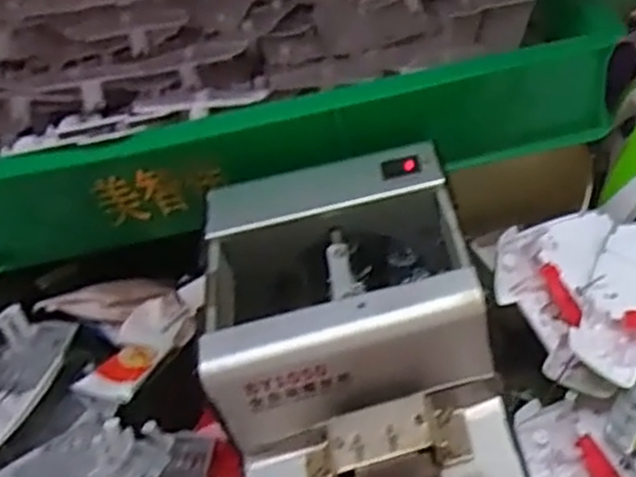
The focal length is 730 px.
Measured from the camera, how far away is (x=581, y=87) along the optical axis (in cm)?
40.7

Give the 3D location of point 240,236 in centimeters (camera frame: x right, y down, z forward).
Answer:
(-3.5, -0.3, 39.5)

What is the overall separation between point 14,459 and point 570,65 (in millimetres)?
365

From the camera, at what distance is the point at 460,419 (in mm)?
351

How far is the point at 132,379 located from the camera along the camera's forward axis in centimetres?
43.8

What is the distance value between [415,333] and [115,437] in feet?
0.606

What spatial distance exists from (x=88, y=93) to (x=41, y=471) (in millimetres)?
197

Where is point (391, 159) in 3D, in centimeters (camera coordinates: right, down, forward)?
(4.1, -4.3, 39.1)

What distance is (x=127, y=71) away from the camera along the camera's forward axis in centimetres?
44.5

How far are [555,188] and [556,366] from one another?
0.159m

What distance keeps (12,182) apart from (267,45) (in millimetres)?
165

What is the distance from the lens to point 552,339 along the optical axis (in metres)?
0.391

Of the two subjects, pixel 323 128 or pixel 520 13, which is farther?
pixel 520 13

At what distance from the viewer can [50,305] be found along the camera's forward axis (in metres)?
0.496

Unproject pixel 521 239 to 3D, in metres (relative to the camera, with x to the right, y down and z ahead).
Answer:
(0.118, 0.001, 0.408)

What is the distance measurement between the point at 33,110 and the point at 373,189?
0.198 meters

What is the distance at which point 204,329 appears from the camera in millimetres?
350

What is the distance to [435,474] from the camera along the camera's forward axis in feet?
1.068

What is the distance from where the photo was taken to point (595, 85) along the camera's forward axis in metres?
0.406
